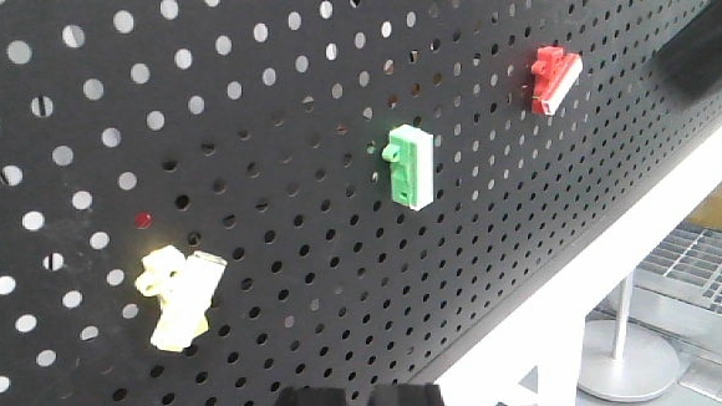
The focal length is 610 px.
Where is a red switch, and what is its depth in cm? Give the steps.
Location: (557, 69)
Opposite edges: (533, 74), (569, 88)
Size in the image = √((569 − 533)² + (88 − 74)²) = 39 px
True size ≈ 2.2 cm
Depth = focal length × true size ÷ size in the image = 610 × 2.2 ÷ 39 = 34.4 cm
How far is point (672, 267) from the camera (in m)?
1.53
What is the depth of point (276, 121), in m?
0.25
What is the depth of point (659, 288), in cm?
149.5
